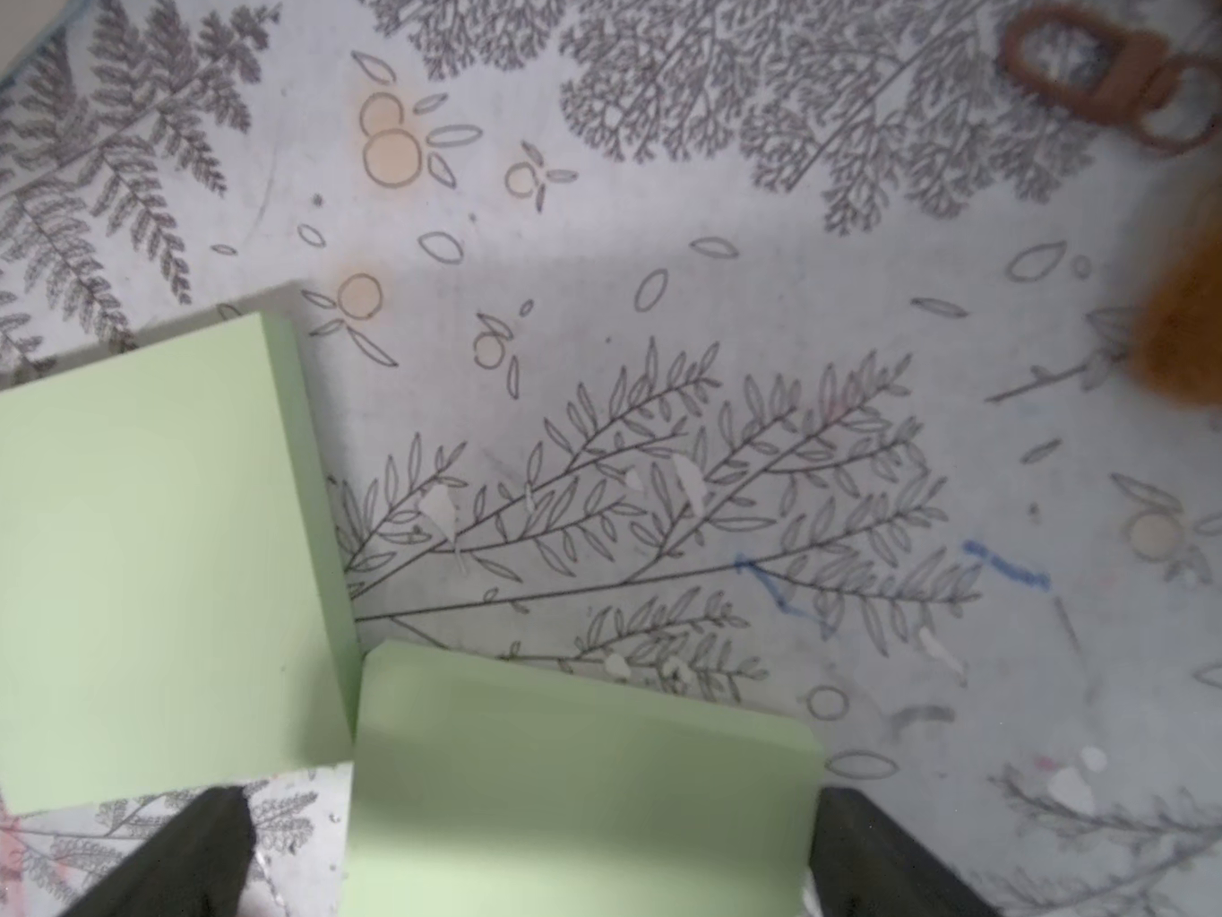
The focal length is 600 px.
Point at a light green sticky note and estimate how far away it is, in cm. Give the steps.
Location: (581, 823)
Edges: (347, 827), (802, 876)
Size in pixels = √((802 − 347)² + (876 − 827)²) = 458 px
True size ≈ 7.2 cm
Depth = focal length × true size / size in pixels = 600 × 7.2 / 458 = 9.4 cm
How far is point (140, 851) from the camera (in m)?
0.08
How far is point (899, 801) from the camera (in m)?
0.10
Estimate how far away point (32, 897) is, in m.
0.13
